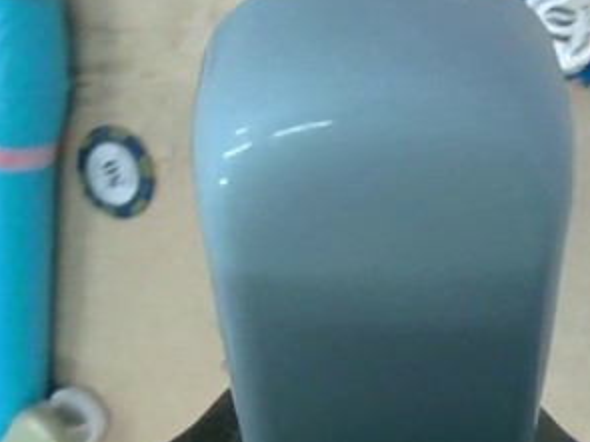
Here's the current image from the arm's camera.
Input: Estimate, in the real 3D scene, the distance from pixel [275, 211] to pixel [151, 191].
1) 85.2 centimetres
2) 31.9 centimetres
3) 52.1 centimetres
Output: 2) 31.9 centimetres
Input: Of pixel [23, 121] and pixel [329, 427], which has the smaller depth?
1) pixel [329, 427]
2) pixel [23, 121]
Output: 1) pixel [329, 427]
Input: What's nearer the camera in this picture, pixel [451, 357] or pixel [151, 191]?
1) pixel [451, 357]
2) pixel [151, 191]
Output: 1) pixel [451, 357]
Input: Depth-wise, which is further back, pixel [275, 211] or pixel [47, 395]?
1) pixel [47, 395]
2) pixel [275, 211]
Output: 1) pixel [47, 395]
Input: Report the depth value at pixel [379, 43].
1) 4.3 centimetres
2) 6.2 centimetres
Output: 2) 6.2 centimetres
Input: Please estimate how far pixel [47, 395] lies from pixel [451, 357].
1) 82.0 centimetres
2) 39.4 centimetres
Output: 2) 39.4 centimetres
